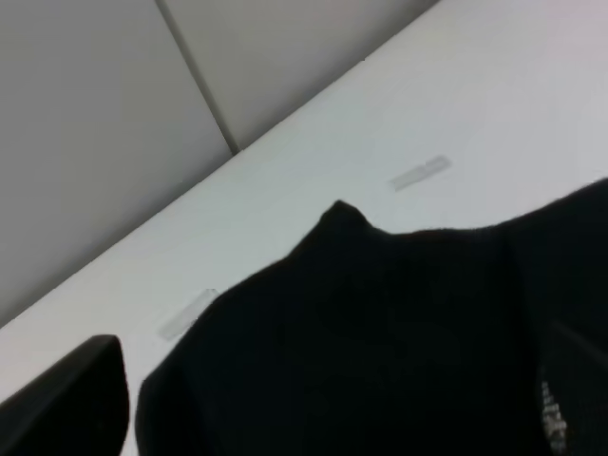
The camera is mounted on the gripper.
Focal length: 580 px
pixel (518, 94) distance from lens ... 405 mm
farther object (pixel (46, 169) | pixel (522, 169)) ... pixel (46, 169)
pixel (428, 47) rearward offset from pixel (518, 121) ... 139 mm
